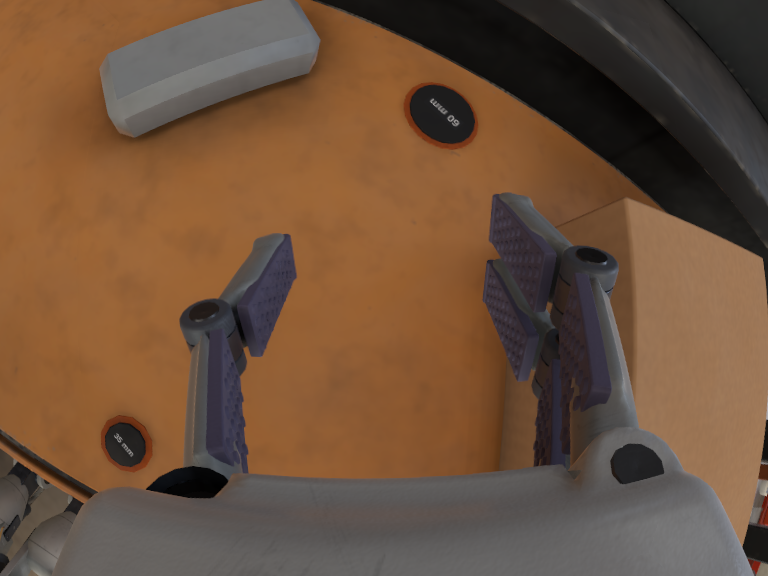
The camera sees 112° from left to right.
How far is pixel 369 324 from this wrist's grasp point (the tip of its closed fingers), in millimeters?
104

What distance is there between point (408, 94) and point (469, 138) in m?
0.055

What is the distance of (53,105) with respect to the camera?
0.188 metres

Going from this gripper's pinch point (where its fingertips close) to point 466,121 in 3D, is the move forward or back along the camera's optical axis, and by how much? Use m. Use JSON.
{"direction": "forward", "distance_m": 0.137}

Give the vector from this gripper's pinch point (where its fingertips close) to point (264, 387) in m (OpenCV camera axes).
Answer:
(-0.069, 0.061, 0.078)

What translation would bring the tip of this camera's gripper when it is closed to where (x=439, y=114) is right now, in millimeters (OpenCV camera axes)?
(38, -120, 131)

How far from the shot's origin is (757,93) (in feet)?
0.922

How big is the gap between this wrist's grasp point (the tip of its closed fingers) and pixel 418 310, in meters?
0.112

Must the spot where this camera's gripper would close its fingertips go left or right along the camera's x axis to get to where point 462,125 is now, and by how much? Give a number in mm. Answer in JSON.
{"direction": "right", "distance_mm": 55}

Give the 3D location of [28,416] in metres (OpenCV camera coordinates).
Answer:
(-0.219, 0.079, 0.161)

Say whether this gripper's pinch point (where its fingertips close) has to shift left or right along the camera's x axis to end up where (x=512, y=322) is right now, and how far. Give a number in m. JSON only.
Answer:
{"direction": "right", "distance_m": 0.037}

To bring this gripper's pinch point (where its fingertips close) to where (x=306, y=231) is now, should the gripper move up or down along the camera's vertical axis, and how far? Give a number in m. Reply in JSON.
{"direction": "up", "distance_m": 0.028}

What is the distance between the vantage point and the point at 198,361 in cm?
8.0

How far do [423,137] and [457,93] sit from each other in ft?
0.176

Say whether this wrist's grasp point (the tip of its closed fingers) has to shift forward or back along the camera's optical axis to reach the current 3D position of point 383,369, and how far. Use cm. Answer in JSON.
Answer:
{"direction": "forward", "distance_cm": 9.8}

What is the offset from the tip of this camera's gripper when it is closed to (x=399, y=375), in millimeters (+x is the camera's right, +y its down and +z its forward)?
(7, 58, 100)

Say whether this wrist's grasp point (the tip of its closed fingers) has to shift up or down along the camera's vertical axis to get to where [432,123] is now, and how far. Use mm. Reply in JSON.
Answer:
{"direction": "up", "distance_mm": 111}

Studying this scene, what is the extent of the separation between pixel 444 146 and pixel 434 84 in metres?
0.056

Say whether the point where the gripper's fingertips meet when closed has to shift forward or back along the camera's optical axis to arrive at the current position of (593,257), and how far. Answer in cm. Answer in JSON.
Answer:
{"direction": "back", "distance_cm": 4.5}

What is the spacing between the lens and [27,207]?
0.177 m
